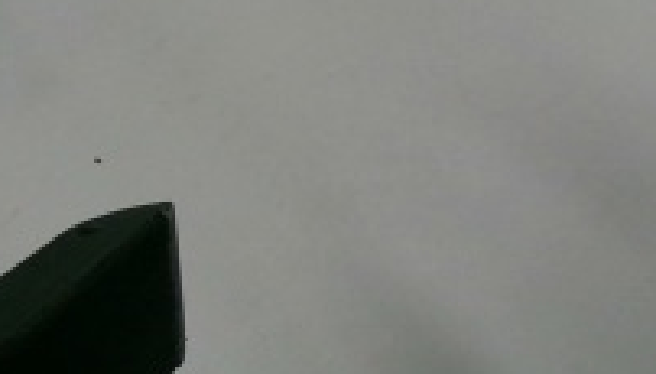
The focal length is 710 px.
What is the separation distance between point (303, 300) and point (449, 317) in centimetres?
3.8

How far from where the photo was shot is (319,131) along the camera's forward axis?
0.211 m

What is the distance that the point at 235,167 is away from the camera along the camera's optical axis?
0.708 feet

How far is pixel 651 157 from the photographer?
0.534 ft

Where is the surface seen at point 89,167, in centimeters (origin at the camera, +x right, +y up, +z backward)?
(-7.4, 0.6, -24.0)

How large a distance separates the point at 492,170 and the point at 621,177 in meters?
0.033

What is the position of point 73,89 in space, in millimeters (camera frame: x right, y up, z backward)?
(-89, 35, -270)

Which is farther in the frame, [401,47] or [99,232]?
[401,47]

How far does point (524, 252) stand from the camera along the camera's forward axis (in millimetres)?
162

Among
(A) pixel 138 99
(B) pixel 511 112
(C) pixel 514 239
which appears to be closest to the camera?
(C) pixel 514 239

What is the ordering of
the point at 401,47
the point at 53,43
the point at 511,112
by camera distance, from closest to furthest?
the point at 511,112, the point at 401,47, the point at 53,43

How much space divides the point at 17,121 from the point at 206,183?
9.4 centimetres

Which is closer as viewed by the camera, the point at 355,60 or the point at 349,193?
the point at 349,193

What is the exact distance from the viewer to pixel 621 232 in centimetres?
15.5

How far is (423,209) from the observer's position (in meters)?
0.181

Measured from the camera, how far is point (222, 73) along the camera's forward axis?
9.60 inches

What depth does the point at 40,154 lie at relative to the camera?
253 millimetres

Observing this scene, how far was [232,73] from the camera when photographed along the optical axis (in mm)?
242

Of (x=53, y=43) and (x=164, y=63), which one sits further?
(x=53, y=43)

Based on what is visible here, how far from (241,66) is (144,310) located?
0.162 meters

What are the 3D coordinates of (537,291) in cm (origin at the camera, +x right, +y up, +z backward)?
(4.8, -2.4, -15.6)

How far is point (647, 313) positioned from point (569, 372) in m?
0.021

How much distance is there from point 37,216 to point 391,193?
4.55 inches
